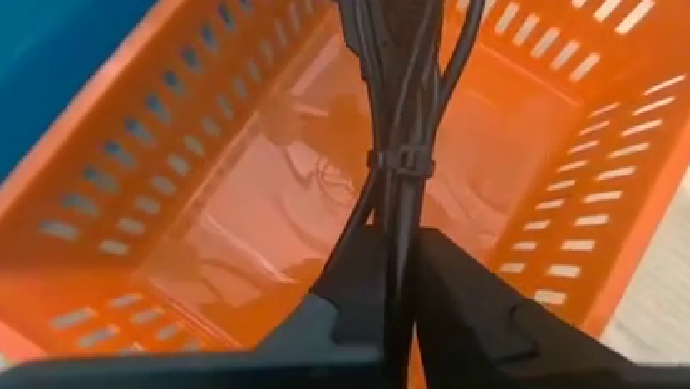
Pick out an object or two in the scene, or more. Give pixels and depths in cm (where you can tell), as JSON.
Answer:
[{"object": "bundled black cable", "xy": [396, 73]}, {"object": "orange slotted plastic basket", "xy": [303, 200], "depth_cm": 16.2}]

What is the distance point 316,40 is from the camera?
17.1 centimetres

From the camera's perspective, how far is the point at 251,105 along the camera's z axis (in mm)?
164

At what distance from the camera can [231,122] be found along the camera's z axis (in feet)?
0.52

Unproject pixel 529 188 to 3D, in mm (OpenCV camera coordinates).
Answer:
(57, -2, 163)

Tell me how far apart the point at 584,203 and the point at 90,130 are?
4.59 inches

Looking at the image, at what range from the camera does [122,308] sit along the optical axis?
136 millimetres

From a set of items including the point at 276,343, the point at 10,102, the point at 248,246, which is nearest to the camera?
the point at 276,343

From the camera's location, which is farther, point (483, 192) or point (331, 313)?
point (483, 192)

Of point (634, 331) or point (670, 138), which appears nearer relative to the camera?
point (670, 138)

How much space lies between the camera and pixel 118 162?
0.13 meters

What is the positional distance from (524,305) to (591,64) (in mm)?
111

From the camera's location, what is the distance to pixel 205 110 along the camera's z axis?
0.14m

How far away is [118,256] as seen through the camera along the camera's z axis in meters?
0.15

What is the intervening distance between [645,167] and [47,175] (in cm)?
12.8

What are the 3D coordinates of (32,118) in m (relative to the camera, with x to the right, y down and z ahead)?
(-0.065, -0.016, 0.113)

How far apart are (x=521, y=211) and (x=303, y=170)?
0.220 feet

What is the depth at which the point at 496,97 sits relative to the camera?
0.17 metres
